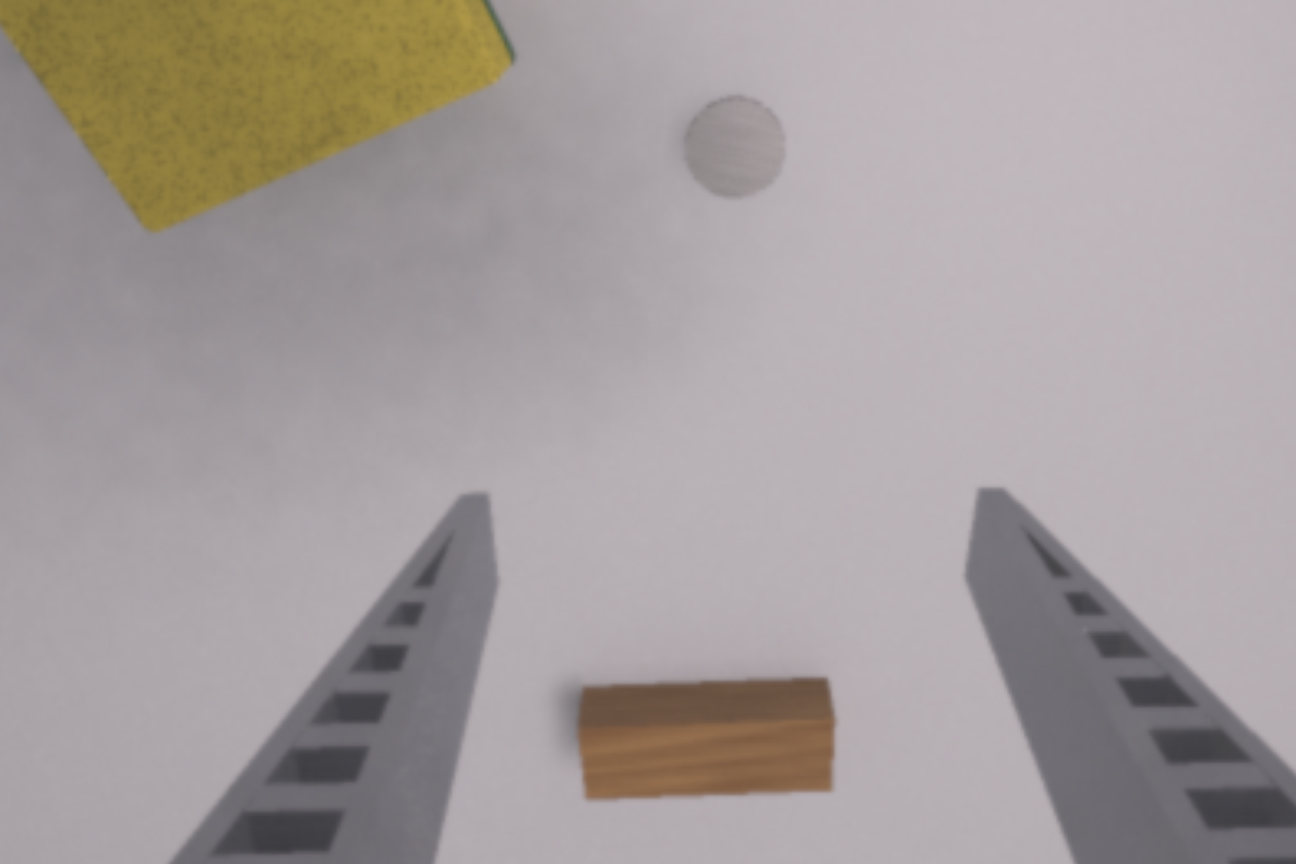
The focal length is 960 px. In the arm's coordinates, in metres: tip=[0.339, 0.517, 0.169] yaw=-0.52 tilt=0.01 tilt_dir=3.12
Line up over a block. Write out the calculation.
Block: pixel (705, 738)
Going straight down, the gripper lands at: (713, 262)
Offset right in the picture ≈ -0.002 m
Offset up in the picture ≈ -0.151 m
Picture right, in the arm's axes = (cos(yaw), sin(yaw)) = (cos(-0.52), sin(-0.52)) = (0.868, -0.497)
Picture up, in the arm's axes = (-sin(yaw), cos(yaw)) = (0.497, 0.868)
Move = offset right × picture right + offset up × picture up = -0.002 × (0.868, -0.497) + (-0.151) × (0.497, 0.868) = (-0.077, -0.130) m
Goal = tip + move = (0.339, 0.517) + (-0.077, -0.130) = (0.262, 0.387) m
Length of the move = √((-0.077)² + (-0.130)²) = 0.151 m
Lined up to begin with (within 0.02 m)? 0.151 ≥ 0.02, so no
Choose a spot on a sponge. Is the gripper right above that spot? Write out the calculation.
Sponge: pixel (253, 11)
Going straight down, the gripper lands at: (713, 262)
Offset right in the picture ≈ -0.095 m
Offset up in the picture ≈ 0.063 m
Picture right, in the arm's axes = (cos(yaw), sin(yaw)) = (cos(-0.52), sin(-0.52)) = (0.868, -0.497)
Picture up, in the arm's axes = (-sin(yaw), cos(yaw)) = (0.497, 0.868)
Move = offset right × picture right + offset up × picture up = -0.095 × (0.868, -0.497) + 0.063 × (0.497, 0.868) = (-0.051, 0.102) m
Goal = tip + move = (0.339, 0.517) + (-0.051, 0.102) = (0.288, 0.619) m
Length of the move = √((-0.051)² + 0.102²) = 0.114 m
Lined up (within 0.02 m)? 0.114 ≥ 0.02, so no
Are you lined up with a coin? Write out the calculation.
Coin: pixel (734, 148)
Going straight down, the gripper lands at: (713, 262)
Offset right in the picture ≈ 0.005 m
Offset up in the picture ≈ 0.030 m
Picture right, in the arm's axes = (cos(yaw), sin(yaw)) = (cos(-0.52), sin(-0.52)) = (0.868, -0.497)
Picture up, in the arm's axes = (-sin(yaw), cos(yaw)) = (0.497, 0.868)
Move = offset right × picture right + offset up × picture up = 0.005 × (0.868, -0.497) + 0.030 × (0.497, 0.868) = (0.019, 0.024) m
Goal = tip + move = (0.339, 0.517) + (0.019, 0.024) = (0.358, 0.541) m
Length of the move = √(0.019² + 0.024²) = 0.031 m
Lined up (within 0.02 m)? 0.031 ≥ 0.02, so no
